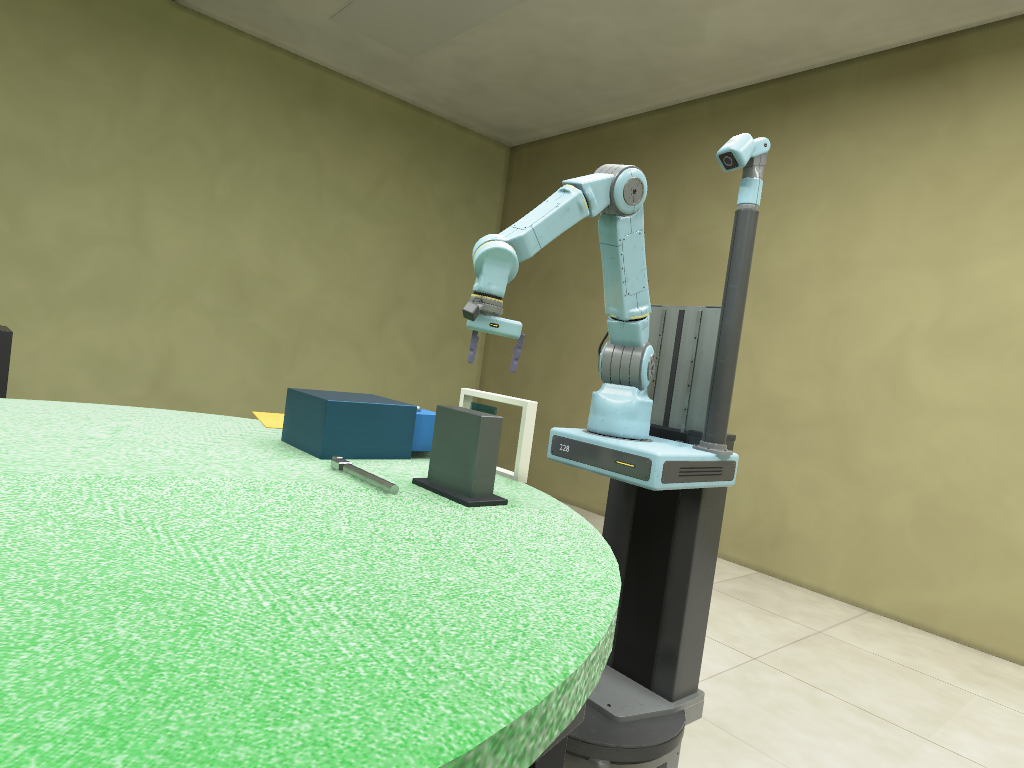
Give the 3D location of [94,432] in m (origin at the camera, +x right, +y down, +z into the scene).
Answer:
(-0.845, 0.098, 1.282)

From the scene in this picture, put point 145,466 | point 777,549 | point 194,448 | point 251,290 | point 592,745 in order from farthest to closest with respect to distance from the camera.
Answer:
1. point 251,290
2. point 777,549
3. point 592,745
4. point 194,448
5. point 145,466

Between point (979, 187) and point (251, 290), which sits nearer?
point (979, 187)

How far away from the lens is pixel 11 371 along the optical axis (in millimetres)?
3661

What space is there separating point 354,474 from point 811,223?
11.194ft

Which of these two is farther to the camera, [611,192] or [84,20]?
[84,20]

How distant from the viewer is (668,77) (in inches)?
161.51

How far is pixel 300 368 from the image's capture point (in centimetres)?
477.6

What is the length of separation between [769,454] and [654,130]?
8.073ft

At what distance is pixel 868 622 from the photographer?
3.126 metres

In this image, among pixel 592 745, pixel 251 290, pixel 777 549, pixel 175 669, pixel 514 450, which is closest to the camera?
pixel 175 669

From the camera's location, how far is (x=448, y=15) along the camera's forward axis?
3.698 metres

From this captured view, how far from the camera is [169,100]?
4.021 metres

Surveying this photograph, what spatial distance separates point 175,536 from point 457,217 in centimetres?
507.2

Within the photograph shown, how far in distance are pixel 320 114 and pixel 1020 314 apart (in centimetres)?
445.8

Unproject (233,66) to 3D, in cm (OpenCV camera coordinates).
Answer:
(-186.5, -212.6, 424.0)

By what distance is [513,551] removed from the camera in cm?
85.8

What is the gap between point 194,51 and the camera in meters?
4.081

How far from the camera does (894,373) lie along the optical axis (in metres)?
3.300

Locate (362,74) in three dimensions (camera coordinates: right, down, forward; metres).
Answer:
(-1.107, -2.291, 4.687)

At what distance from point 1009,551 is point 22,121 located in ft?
18.195

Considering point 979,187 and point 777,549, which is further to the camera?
point 777,549

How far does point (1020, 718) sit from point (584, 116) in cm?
439.1
